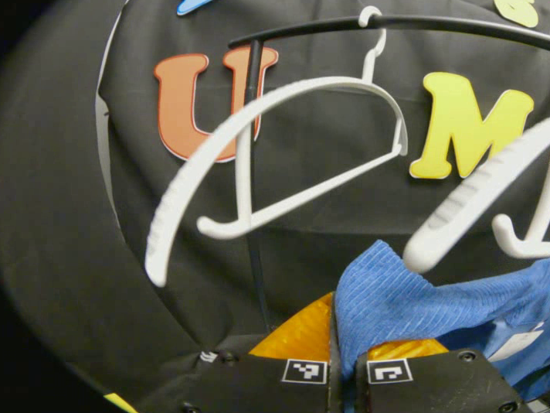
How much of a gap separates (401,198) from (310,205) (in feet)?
0.706

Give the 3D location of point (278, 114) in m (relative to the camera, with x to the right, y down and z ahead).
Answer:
(-0.002, -0.204, 0.458)

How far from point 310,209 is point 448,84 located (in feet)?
1.472

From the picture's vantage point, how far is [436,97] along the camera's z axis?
0.389 metres

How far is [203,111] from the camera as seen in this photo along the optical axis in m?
0.466

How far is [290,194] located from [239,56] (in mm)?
347

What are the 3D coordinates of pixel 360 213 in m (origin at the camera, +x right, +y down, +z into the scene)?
(0.196, 0.021, 0.545)

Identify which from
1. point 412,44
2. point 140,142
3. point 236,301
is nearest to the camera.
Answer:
point 412,44

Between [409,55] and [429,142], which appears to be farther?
[429,142]

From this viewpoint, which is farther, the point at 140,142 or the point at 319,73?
the point at 140,142

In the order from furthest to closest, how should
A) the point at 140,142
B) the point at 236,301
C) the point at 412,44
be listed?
the point at 236,301
the point at 140,142
the point at 412,44

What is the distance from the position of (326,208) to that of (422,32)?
0.506 m

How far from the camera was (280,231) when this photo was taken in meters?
0.587

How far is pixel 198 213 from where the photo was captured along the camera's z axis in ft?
1.925

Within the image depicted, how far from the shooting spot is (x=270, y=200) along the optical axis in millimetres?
550

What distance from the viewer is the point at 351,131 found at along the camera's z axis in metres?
0.461

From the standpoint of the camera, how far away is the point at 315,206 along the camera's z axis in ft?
1.792

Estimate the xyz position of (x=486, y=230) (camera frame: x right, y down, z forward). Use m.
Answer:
(0.579, 0.094, 0.504)

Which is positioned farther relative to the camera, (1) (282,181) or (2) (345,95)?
(1) (282,181)

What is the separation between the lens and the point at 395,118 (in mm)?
437

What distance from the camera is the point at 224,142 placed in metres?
0.091

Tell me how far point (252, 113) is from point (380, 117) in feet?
1.443

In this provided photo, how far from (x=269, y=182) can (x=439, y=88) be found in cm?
43.9
